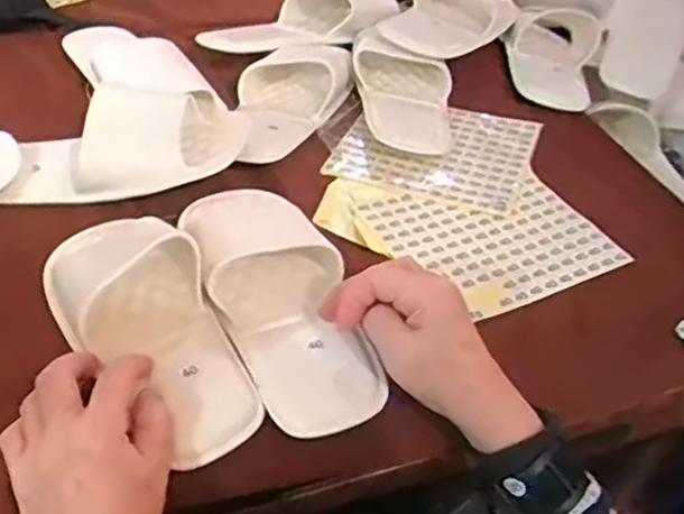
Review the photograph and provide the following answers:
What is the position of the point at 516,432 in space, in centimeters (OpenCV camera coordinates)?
(10.4, 10.5, 42.4)

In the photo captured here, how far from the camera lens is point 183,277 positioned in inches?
20.31

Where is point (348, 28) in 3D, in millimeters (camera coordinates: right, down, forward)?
(7, -262, 818)

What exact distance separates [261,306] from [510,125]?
0.338m

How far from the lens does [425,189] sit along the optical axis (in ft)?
2.035

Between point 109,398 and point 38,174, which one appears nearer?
point 109,398

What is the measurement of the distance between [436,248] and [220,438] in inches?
9.14

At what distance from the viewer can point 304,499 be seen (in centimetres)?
46.3

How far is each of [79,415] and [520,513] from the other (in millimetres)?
262

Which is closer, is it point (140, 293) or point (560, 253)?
point (140, 293)

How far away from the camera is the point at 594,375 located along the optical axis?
1.766 feet

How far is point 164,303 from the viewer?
0.500m

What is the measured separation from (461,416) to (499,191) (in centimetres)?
25.5

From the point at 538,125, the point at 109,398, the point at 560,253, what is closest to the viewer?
the point at 109,398

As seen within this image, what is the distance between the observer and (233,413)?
43.5 cm

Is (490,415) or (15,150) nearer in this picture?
(490,415)

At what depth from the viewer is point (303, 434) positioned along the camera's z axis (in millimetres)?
431

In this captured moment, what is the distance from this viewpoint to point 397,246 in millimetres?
561

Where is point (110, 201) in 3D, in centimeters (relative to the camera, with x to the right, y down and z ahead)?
(-19.3, -4.6, 59.4)

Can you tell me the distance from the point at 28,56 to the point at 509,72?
52.2cm

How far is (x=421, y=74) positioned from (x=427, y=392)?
16.02 inches

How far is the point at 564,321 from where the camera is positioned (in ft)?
1.755

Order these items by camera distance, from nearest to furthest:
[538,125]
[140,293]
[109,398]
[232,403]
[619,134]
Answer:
1. [109,398]
2. [232,403]
3. [140,293]
4. [538,125]
5. [619,134]
